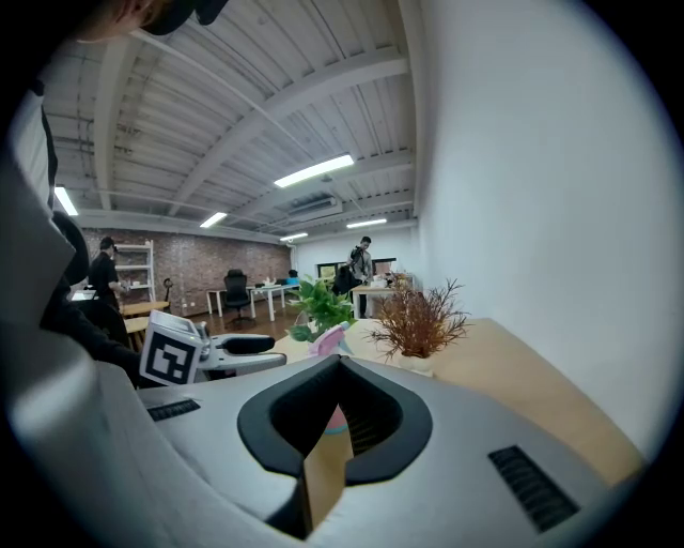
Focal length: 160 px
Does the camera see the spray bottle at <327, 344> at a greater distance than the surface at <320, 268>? no
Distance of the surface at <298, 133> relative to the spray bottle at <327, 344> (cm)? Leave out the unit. 298.4
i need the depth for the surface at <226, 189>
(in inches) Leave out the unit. 126.3
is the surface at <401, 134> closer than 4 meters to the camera yes
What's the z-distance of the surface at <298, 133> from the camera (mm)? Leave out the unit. 2036
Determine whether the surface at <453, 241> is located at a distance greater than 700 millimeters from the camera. yes
